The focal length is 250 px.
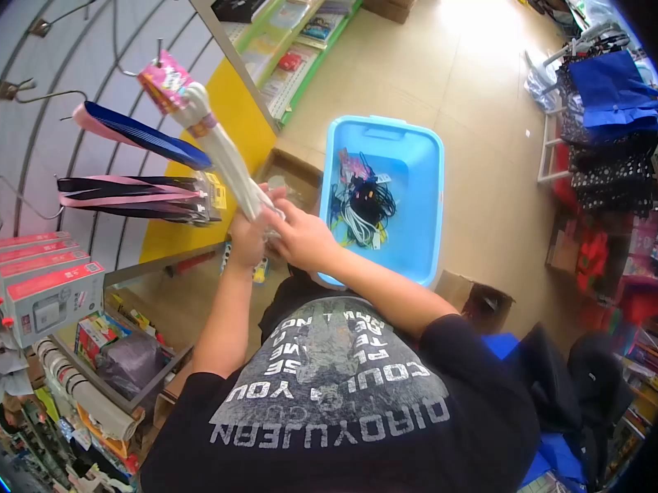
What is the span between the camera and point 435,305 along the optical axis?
14.52 inches

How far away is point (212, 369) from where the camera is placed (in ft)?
1.174

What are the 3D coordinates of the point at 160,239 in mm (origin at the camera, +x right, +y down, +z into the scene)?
(-546, -22, 691)

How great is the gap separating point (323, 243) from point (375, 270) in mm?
96

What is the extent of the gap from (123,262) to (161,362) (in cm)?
118.9

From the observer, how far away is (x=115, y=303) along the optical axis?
1.461m

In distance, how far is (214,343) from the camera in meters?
0.375

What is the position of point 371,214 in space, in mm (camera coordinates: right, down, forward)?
(152, -116, 891)

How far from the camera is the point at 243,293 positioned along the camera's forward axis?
40.1 cm

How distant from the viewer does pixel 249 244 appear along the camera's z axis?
0.370 metres

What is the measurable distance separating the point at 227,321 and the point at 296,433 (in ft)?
0.838

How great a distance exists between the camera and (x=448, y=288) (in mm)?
1243

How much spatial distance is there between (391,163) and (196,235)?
768 millimetres

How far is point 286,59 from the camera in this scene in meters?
1.078

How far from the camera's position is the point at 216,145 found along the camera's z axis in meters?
0.267

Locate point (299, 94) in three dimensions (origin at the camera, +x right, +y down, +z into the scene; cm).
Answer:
(-14.9, -83.8, 119.6)
